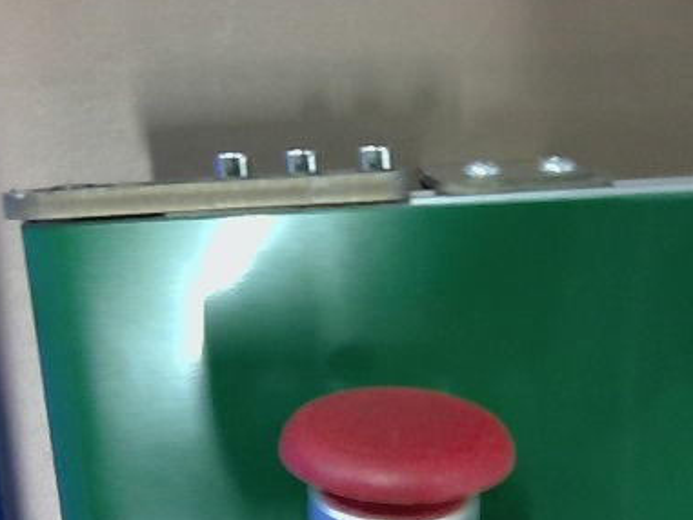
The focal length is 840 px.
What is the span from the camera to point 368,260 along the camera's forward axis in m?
0.17

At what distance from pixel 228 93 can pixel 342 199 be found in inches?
3.14

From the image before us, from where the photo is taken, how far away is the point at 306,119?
0.23 meters

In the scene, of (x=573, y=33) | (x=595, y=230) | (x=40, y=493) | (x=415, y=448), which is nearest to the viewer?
(x=415, y=448)

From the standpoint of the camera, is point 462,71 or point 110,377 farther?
point 462,71

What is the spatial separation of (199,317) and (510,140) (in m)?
0.10

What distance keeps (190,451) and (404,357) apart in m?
0.05

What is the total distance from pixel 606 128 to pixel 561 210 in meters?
0.07

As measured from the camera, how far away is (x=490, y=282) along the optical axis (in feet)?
0.54

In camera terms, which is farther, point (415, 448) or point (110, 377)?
point (110, 377)

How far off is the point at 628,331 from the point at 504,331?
24 mm

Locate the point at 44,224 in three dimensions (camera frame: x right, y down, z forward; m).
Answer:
(-0.059, -0.007, 0.166)

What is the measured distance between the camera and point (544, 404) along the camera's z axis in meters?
0.17

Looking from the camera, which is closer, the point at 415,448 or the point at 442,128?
the point at 415,448

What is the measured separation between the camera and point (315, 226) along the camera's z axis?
6.45 inches

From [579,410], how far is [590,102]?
93 mm

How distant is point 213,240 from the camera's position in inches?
6.49

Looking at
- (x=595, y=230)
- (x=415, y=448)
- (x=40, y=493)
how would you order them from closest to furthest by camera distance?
(x=415, y=448) < (x=595, y=230) < (x=40, y=493)

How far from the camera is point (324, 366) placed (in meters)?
0.17

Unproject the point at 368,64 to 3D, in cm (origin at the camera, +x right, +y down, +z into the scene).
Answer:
(0.6, -5.2, 22.6)

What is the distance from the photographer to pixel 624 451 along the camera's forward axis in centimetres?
17.1

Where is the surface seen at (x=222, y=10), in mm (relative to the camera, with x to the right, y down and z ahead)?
(-33, -66, 225)

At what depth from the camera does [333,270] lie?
0.17m
